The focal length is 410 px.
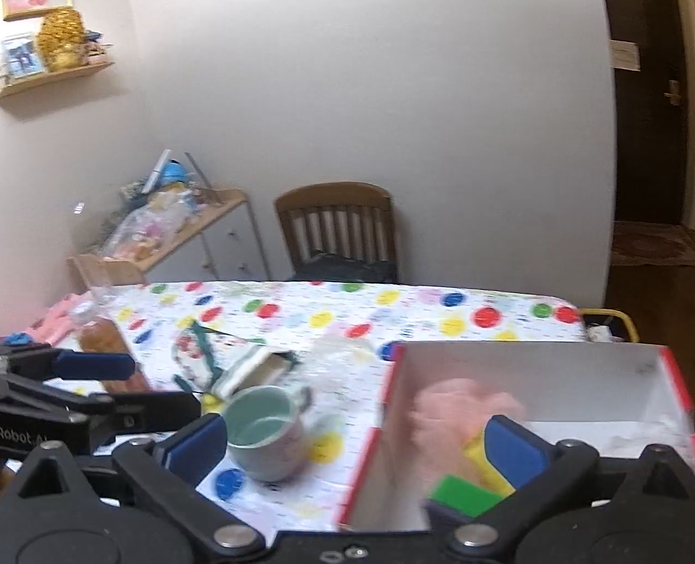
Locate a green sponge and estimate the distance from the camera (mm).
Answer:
(463, 493), 232 mm

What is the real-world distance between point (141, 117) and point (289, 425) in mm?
1478

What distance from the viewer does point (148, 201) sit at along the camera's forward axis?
120.7 cm

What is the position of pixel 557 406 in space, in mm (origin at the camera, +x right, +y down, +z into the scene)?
(222, 128, 377)

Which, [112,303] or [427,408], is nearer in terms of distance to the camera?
[427,408]

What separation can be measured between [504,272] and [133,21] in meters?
1.745

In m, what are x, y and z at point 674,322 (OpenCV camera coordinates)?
(1.569, 0.146, 1.496)

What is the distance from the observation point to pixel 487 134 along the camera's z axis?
3.774ft

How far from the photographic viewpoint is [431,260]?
1.411m

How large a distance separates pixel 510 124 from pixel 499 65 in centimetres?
18.9

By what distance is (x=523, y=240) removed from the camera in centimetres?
127.3

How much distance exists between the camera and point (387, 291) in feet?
2.325

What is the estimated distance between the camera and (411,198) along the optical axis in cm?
132.5

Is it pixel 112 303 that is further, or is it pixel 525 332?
pixel 112 303

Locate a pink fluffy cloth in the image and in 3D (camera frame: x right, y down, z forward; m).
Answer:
(455, 405), at (0.090, 0.102, 0.323)

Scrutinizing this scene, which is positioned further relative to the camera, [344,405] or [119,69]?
[119,69]

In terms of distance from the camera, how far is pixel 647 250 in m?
2.095

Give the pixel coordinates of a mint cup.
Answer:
(265, 432)

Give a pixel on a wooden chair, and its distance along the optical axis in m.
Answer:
(339, 229), 1.440 m

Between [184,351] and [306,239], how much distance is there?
970 mm

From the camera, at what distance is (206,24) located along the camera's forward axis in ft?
3.913
